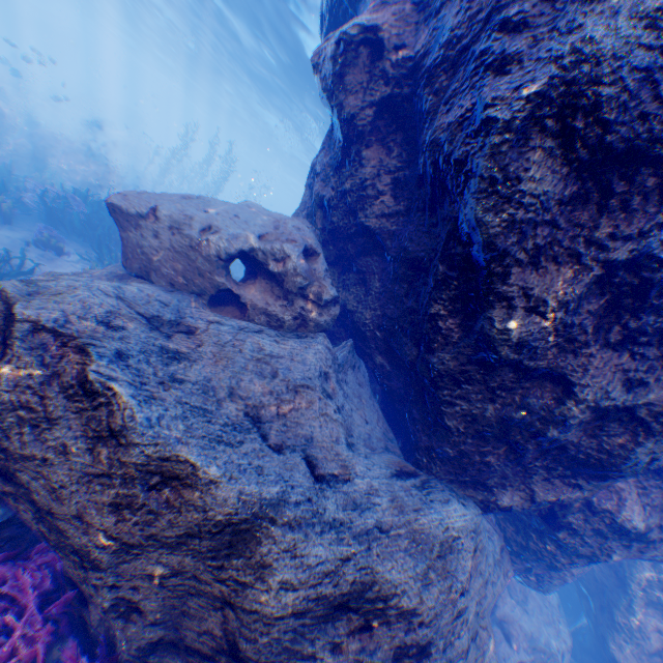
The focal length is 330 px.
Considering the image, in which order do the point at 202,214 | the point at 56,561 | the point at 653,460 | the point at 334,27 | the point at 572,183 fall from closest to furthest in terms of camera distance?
the point at 572,183 → the point at 653,460 → the point at 56,561 → the point at 202,214 → the point at 334,27

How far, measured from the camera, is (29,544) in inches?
153

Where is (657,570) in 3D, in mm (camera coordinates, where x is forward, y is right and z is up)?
(7324, 7198, -5276)

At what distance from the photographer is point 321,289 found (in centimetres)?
527

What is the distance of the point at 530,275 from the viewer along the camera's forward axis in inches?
113

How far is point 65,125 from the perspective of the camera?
105 ft

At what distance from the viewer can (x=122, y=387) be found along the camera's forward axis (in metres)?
2.98

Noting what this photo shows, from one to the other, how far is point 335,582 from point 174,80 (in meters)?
63.0

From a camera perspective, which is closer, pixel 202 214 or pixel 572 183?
pixel 572 183

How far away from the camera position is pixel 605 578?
816cm

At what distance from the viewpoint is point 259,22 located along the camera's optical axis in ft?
55.0

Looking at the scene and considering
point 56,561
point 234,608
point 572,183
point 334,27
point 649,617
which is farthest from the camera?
point 649,617

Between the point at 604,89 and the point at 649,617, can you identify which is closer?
the point at 604,89

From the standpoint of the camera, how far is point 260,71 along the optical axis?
74.3ft

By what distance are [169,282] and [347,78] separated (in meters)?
3.93

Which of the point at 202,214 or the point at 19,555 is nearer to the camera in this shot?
the point at 19,555

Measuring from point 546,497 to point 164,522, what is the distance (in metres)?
4.67

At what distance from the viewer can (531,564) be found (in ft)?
21.1

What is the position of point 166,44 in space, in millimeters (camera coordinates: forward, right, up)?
(32750, -16324, 28400)

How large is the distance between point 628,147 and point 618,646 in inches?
430

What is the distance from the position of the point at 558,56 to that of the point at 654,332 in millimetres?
2510

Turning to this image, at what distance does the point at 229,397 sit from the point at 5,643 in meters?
3.15

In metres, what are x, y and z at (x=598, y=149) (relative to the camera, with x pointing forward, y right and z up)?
(2.43, 1.96, 1.33)
